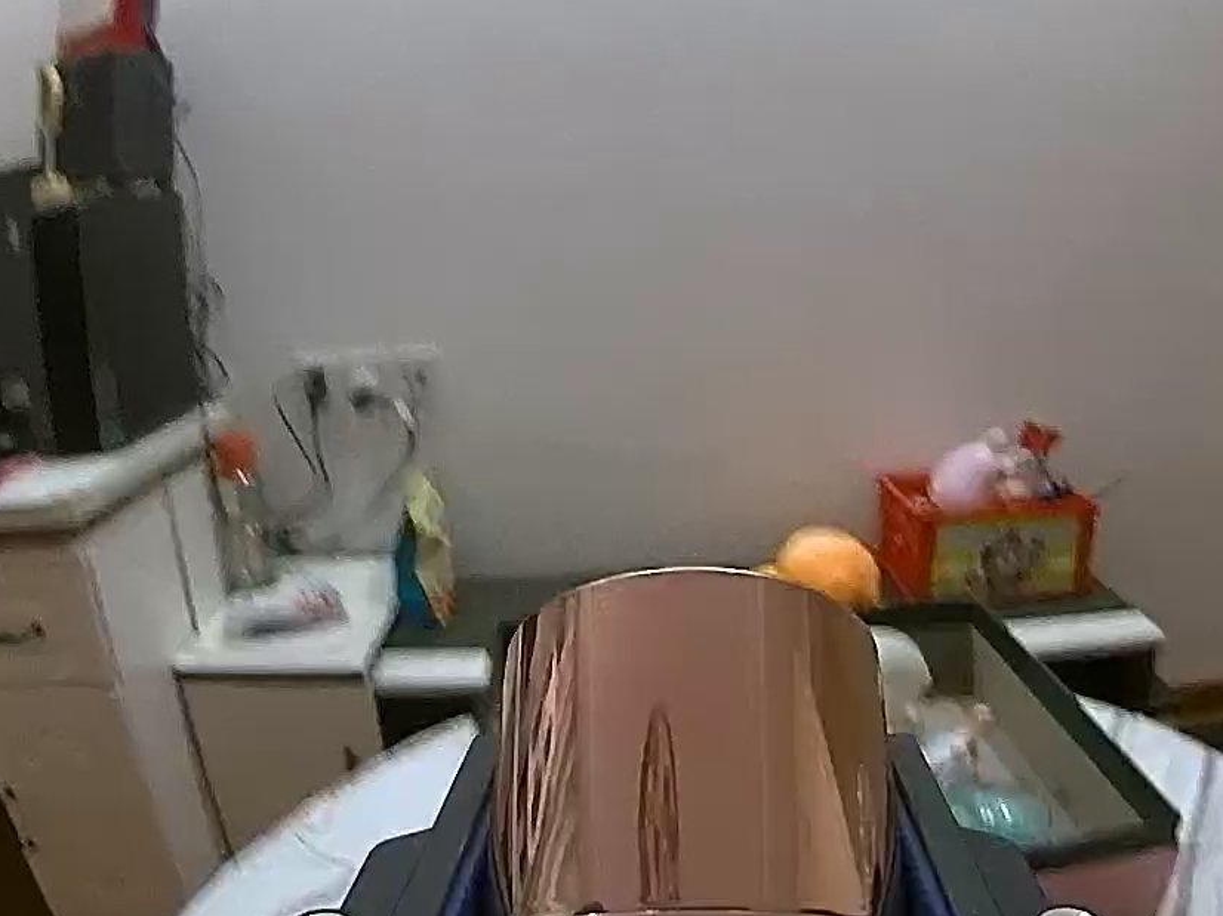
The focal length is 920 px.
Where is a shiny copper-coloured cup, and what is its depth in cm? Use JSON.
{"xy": [693, 807], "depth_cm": 7.9}
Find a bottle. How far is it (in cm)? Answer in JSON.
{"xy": [249, 567], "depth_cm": 135.6}
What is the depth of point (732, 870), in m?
0.076
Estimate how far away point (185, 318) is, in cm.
127.2
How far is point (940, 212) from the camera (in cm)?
142.6
